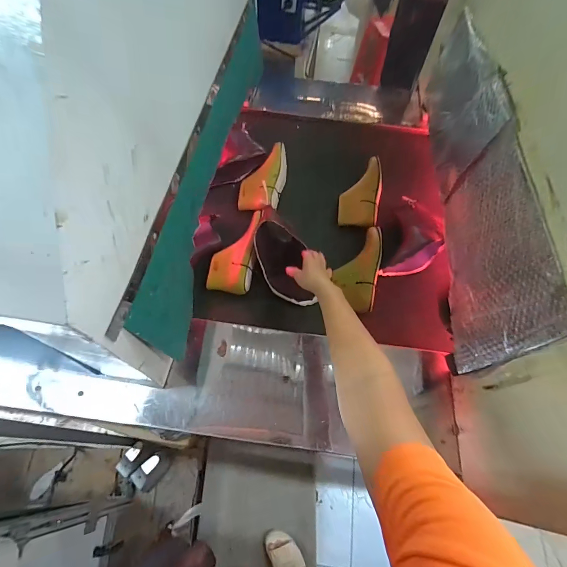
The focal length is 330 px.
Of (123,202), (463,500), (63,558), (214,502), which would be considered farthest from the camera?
(214,502)

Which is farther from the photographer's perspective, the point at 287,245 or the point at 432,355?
the point at 287,245

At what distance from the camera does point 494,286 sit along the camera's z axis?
56.2 centimetres

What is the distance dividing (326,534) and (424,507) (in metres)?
1.110

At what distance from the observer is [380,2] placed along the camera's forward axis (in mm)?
1436

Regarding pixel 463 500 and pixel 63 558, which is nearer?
pixel 463 500

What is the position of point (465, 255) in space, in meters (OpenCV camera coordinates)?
(0.365, -0.056, 0.655)

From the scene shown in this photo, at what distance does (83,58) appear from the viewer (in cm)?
32.2

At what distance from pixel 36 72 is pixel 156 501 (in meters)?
1.234

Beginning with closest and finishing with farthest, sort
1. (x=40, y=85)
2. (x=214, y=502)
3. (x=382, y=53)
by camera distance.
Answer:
(x=40, y=85), (x=214, y=502), (x=382, y=53)

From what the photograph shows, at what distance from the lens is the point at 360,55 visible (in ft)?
7.702

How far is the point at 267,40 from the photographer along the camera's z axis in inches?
57.87

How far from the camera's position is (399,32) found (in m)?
1.521

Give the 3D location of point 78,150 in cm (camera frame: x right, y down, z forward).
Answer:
(-21.0, -13.6, 33.5)

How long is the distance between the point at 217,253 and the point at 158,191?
1.031 ft

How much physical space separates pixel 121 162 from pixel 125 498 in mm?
1141

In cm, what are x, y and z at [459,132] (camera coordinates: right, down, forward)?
(41.4, -35.4, 76.7)

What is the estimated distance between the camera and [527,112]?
0.565 m

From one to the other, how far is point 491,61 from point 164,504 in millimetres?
1524

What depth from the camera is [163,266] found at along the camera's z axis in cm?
54.9

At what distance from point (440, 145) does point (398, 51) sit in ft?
3.341

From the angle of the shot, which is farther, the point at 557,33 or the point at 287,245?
the point at 287,245

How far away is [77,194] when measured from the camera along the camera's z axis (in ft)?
1.120
